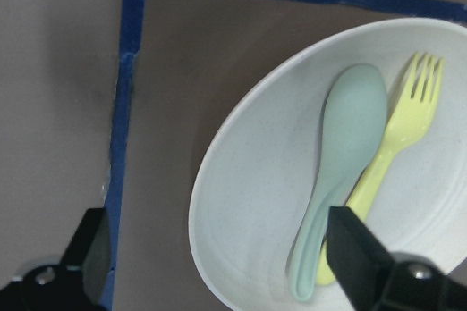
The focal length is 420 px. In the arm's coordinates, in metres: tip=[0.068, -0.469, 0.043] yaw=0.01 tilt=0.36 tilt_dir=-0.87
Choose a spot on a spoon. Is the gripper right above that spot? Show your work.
Spoon: pixel (356, 104)
Spot straight below the gripper: (180, 131)
Offset right in the picture: about 0.090 m
Offset up in the picture: about 0.012 m
Picture right, in the arm's axes = (cos(yaw), sin(yaw)) = (cos(0.01), sin(0.01)) = (1.000, 0.010)
Picture up, in the arm's axes = (-sin(yaw), cos(yaw)) = (-0.010, 1.000)
Move = offset right * picture right + offset up * picture up = 0.090 * (1.000, 0.010) + 0.012 * (-0.010, 1.000) = (0.090, 0.013) m
Target = tip + move = (0.068, -0.469) + (0.090, 0.013) = (0.158, -0.456) m
Length of the move = sqrt(0.090^2 + 0.013^2) = 0.091 m
Lined up (within 0.02 m)? 0.091 >= 0.02, so no
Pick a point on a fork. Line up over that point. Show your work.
Fork: pixel (414, 111)
Spot straight below the gripper: (180, 131)
Offset right in the picture: about 0.124 m
Offset up in the picture: about 0.006 m
Picture right, in the arm's axes = (cos(yaw), sin(yaw)) = (cos(0.01), sin(0.01)) = (1.000, 0.010)
Picture up, in the arm's axes = (-sin(yaw), cos(yaw)) = (-0.010, 1.000)
Move = offset right * picture right + offset up * picture up = 0.124 * (1.000, 0.010) + 0.006 * (-0.010, 1.000) = (0.124, 0.007) m
Target = tip + move = (0.068, -0.469) + (0.124, 0.007) = (0.192, -0.462) m
Length of the move = sqrt(0.124^2 + 0.007^2) = 0.124 m
Already lined up (within 0.02 m)? 0.124 >= 0.02, so no
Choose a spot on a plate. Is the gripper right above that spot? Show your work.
Plate: pixel (255, 180)
Spot straight below the gripper: (180, 131)
Offset right in the picture: about 0.042 m
Offset up in the picture: about -0.034 m
Picture right, in the arm's axes = (cos(yaw), sin(yaw)) = (cos(0.01), sin(0.01)) = (1.000, 0.010)
Picture up, in the arm's axes = (-sin(yaw), cos(yaw)) = (-0.010, 1.000)
Move = offset right * picture right + offset up * picture up = 0.042 * (1.000, 0.010) + (-0.034) * (-0.010, 1.000) = (0.042, -0.034) m
Target = tip + move = (0.068, -0.469) + (0.042, -0.034) = (0.110, -0.503) m
Length of the move = sqrt(0.042^2 + (-0.034)^2) = 0.054 m
Lined up (within 0.02 m)? 0.054 >= 0.02, so no
